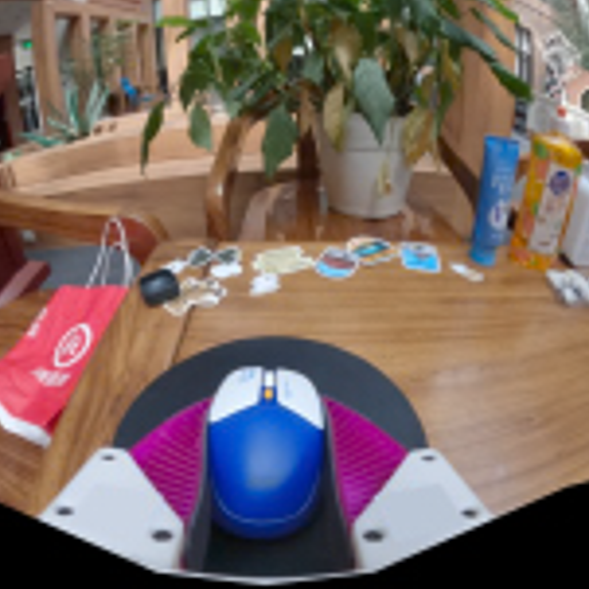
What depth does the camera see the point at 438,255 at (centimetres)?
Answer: 40.0 cm.
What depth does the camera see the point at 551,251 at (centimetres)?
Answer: 35.6 cm.
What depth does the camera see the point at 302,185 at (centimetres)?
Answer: 105.9 cm.
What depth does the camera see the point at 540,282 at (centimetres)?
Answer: 35.1 cm.
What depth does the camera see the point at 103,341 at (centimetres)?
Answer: 28.3 cm.
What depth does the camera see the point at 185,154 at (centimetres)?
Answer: 164.1 cm.
